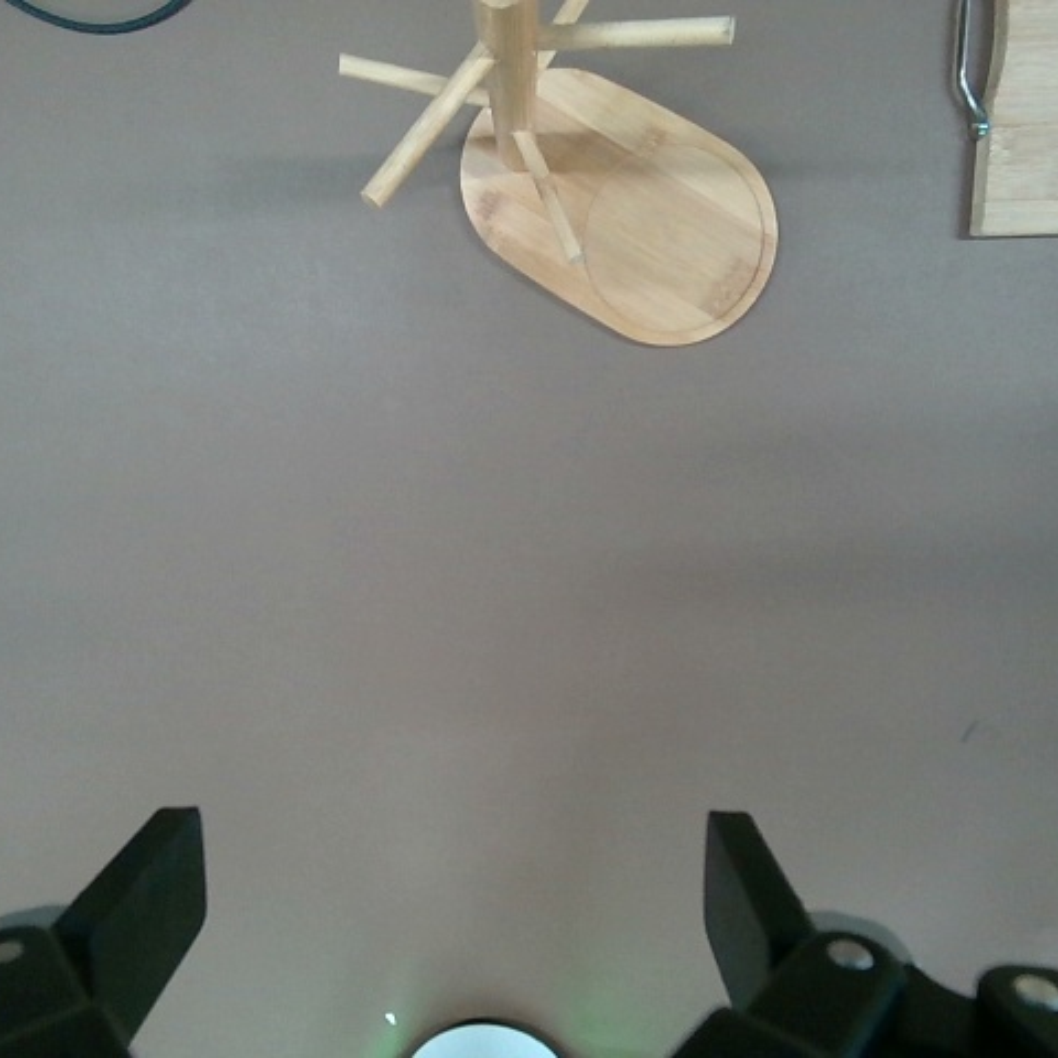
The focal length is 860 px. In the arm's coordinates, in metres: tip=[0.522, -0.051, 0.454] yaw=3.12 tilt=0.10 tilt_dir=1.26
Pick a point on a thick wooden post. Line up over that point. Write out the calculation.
Thick wooden post: pixel (516, 78)
Going straight down, the gripper lands at: (510, 509)
Gap right in the picture ≈ 0.012 m
Gap up in the picture ≈ 0.218 m
Picture right, in the arm's axes = (cos(yaw), sin(yaw)) = (cos(3.12), sin(3.12)) = (-1.000, 0.022)
Picture up, in the arm's axes = (-sin(yaw), cos(yaw)) = (-0.022, -1.000)
Move = gap right * picture right + gap up * picture up = 0.012 * (-1.000, 0.022) + 0.218 * (-0.022, -1.000) = (-0.017, -0.218) m
Goal = tip + move = (0.522, -0.051) + (-0.017, -0.218) = (0.505, -0.269) m
Length of the move = sqrt((-0.017)^2 + (-0.218)^2) = 0.219 m
Lined up before the move (within 0.02 m)? 0.219 >= 0.02, so no
